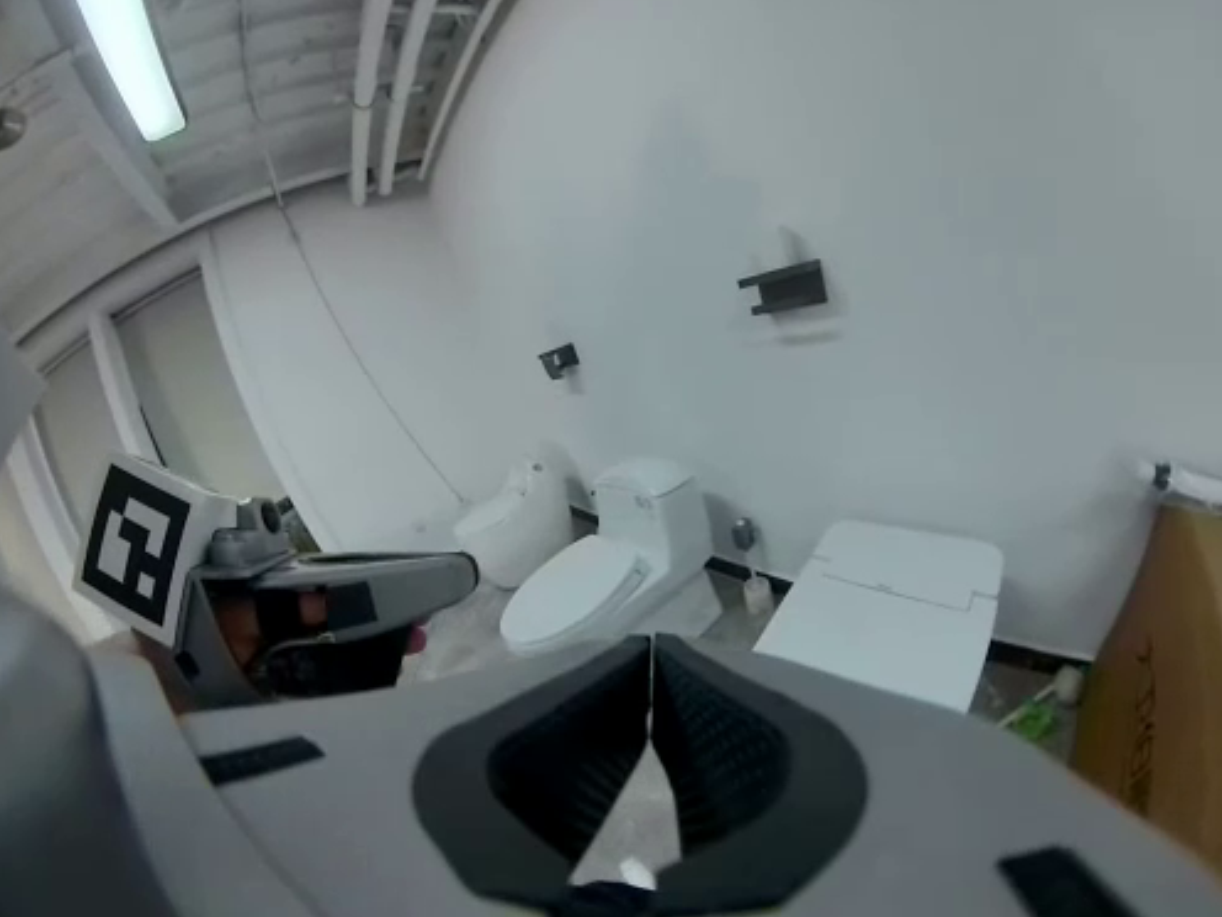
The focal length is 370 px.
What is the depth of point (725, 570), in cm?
153.5
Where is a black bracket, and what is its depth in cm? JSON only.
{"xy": [787, 289], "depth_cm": 77.8}
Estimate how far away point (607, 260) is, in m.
1.198
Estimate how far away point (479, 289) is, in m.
2.084
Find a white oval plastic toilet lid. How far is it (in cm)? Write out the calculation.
Pixel: (590, 573)
Opposite edges: (504, 635), (631, 550)
Size in pixels = √((631 - 504)² + (635 - 550)²) = 153 px
True size ≈ 45.5 cm
Depth = focal length · true size / size in pixels = 370 · 45.5 / 153 = 110.0 cm
